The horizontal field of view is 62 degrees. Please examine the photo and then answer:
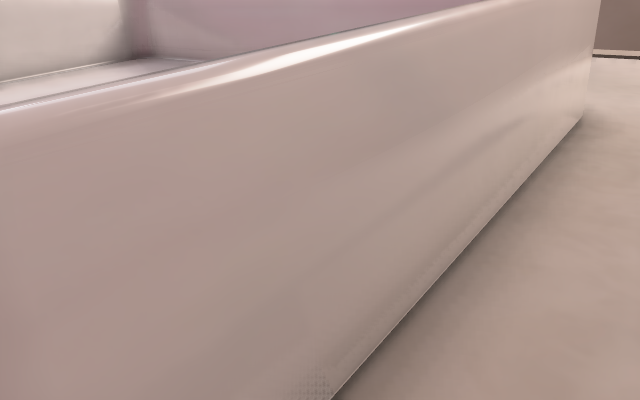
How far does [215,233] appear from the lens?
0.412 ft

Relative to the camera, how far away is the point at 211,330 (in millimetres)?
132

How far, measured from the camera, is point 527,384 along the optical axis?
20.2 centimetres

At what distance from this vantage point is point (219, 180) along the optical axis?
0.404ft

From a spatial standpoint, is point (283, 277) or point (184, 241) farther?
point (283, 277)

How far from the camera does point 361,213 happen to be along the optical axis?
184 mm

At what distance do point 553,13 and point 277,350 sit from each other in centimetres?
29.8

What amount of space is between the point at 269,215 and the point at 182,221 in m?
0.030

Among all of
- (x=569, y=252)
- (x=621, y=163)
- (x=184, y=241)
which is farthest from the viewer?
(x=621, y=163)

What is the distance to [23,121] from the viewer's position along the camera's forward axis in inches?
3.43

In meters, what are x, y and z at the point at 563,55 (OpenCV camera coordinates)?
(0.181, -0.107, 0.392)

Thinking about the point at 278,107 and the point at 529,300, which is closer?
the point at 278,107

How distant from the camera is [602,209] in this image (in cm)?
33.6

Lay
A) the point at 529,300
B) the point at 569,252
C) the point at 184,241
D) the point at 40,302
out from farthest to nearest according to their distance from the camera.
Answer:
the point at 569,252, the point at 529,300, the point at 184,241, the point at 40,302

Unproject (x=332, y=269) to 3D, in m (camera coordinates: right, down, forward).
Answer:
(0.004, 0.023, 0.175)

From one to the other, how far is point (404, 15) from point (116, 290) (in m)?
0.579

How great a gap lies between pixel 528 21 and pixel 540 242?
0.126 metres

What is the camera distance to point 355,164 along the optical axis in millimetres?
173

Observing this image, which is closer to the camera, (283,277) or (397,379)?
(283,277)

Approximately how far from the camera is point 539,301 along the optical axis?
0.820 ft

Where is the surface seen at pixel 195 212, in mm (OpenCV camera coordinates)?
(-28, 3, 119)

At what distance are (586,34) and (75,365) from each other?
0.473 meters

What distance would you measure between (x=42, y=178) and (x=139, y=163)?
0.063 feet
